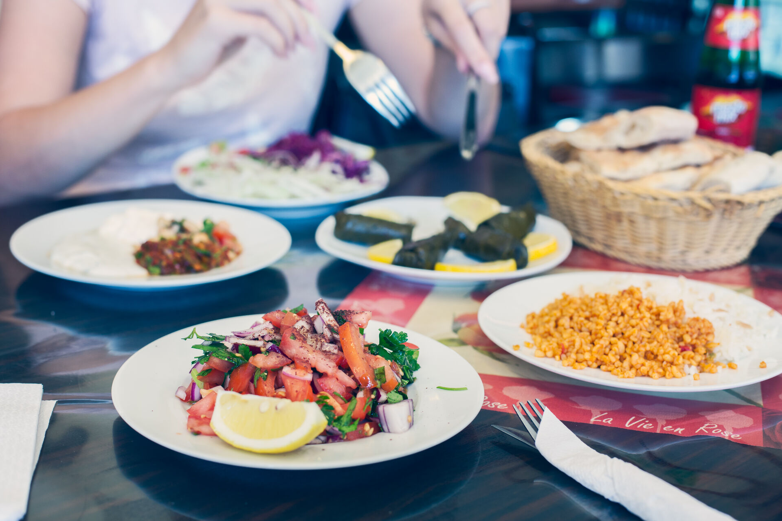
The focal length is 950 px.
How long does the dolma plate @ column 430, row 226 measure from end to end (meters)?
0.221 meters.

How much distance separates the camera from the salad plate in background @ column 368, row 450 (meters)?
I'd estimate 0.536 meters.

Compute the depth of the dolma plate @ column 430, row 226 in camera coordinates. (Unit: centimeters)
About 87.0 centimeters.

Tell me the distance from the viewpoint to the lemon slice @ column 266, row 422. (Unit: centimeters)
Depth: 53.8 centimeters.

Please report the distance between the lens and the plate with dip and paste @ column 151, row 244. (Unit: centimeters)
It's roughly 75.7 centimeters from the lens.

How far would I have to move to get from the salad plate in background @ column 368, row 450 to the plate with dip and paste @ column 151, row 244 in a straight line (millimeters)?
They're about 308 millimeters apart.

